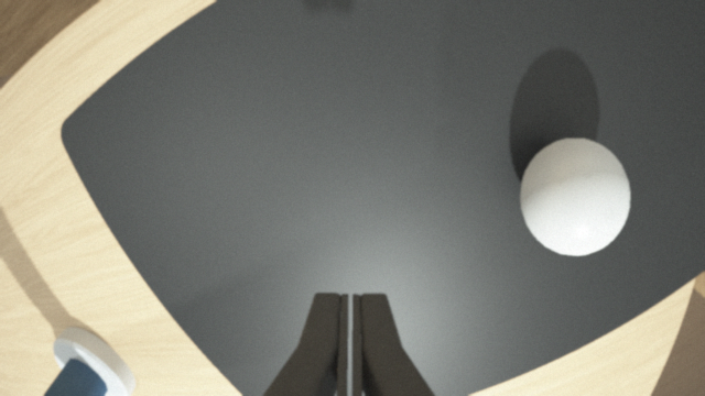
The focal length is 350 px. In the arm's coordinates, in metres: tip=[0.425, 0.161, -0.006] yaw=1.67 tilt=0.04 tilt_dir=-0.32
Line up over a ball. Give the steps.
Ball: pixel (575, 196)
Where the gripper would land: (354, 193)
Offset right in the image ≈ 0.091 m
Offset up in the image ≈ 0.020 m
Image right, in the arm's axes = (cos(yaw), sin(yaw)) = (cos(1.67), sin(1.67)) = (-0.099, 0.995)
Image up, in the arm's axes = (-sin(yaw), cos(yaw)) = (-0.995, -0.099)
Move = offset right × image right + offset up × image up = 0.091 × (-0.099, 0.995) + 0.020 × (-0.995, -0.099) = (-0.029, 0.089) m
New position = tip + move = (0.425, 0.161) + (-0.029, 0.089) = (0.396, 0.250) m
Length of the move = √((-0.029)² + 0.089²) = 0.094 m
Lined up before moving (within 0.02 m)? 0.094 ≥ 0.02, so no
